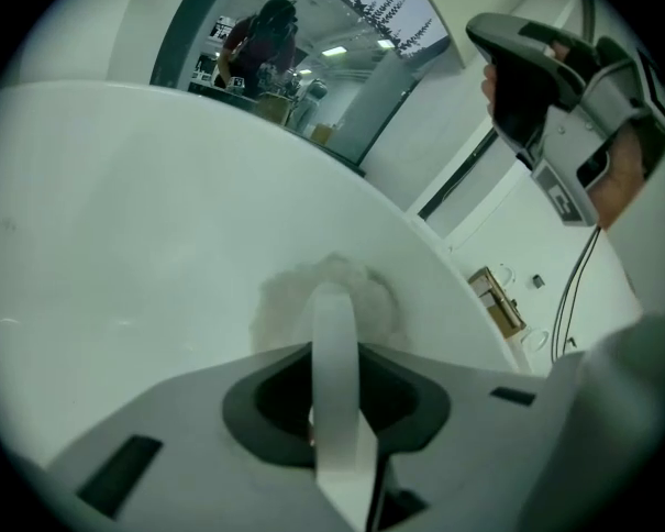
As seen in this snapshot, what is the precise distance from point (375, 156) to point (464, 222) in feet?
3.232

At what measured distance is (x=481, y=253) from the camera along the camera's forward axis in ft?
5.481

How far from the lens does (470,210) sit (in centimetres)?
99.9

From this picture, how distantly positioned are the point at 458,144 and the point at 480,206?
0.934 m

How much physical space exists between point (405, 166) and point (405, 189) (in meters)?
0.100

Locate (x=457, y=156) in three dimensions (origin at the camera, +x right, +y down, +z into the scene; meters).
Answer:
(0.443, -0.387, 0.435)

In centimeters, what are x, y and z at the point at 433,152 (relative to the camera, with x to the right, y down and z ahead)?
(37.3, -42.1, 48.1)

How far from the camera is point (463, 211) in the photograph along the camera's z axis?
1041 mm

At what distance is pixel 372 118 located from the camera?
2.084ft

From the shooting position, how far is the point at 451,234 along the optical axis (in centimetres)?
117.8

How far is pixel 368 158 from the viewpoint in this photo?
27.32 inches

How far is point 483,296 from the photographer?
848mm

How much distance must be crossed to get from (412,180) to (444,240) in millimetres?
904

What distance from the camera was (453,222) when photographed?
1.113 meters

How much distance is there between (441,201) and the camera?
1.152 metres

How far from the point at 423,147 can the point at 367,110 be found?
0.402 metres

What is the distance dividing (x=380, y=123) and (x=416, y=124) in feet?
0.592

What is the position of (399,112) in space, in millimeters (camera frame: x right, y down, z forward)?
(297, -687, 546)
